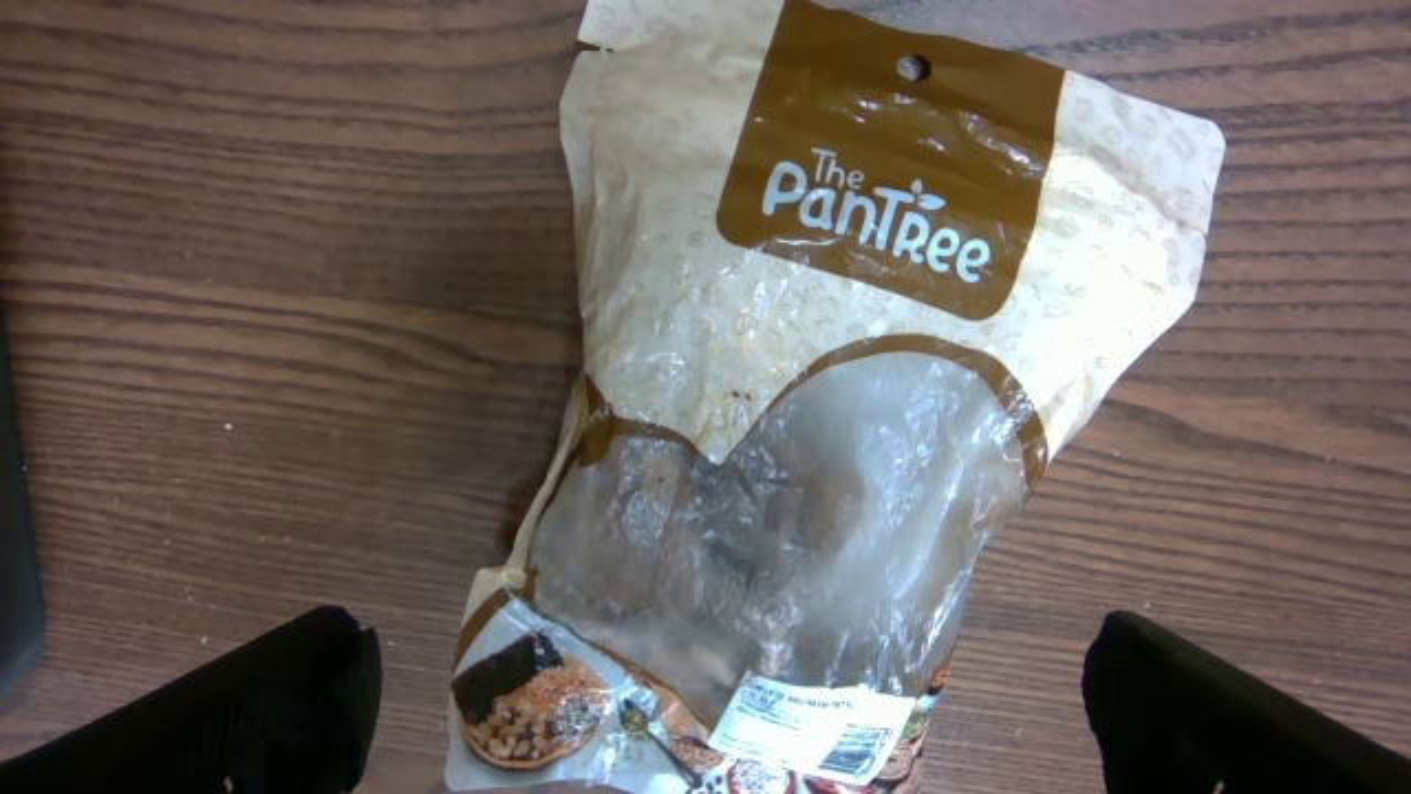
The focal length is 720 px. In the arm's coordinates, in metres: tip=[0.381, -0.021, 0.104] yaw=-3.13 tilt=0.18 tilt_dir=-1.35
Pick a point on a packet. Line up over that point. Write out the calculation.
Packet: pixel (894, 217)
Going straight down, the gripper lands at: (720, 453)
Gap right in the image ≈ 0.039 m
Gap up in the image ≈ 0.055 m
Image right, in the arm's axes = (cos(yaw), sin(yaw)) = (cos(-3.13), sin(-3.13)) = (-1.000, -0.012)
Image up, in the arm's axes = (-sin(yaw), cos(yaw)) = (0.012, -1.000)
Move = gap right × image right + gap up × image up = 0.039 × (-1.000, -0.012) + 0.055 × (0.012, -1.000) = (-0.038, -0.055) m
New position = tip + move = (0.381, -0.021) + (-0.038, -0.055) = (0.343, -0.076) m
Length of the move = √((-0.038)² + (-0.055)²) = 0.067 m
Already lined up (within 0.02 m)? 0.067 ≥ 0.02, so no
